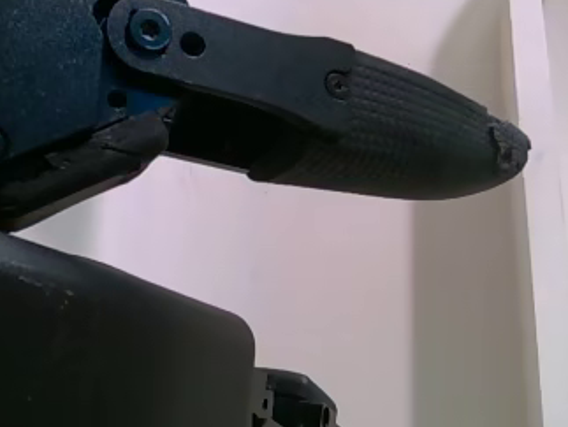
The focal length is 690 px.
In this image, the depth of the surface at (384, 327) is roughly 27.2 in.
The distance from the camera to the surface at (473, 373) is 26.5 in.
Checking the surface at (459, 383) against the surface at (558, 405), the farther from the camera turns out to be the surface at (459, 383).
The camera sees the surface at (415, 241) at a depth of 28.1 in.
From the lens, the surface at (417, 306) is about 27.3 in away.
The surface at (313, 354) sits 27.2 in from the camera.
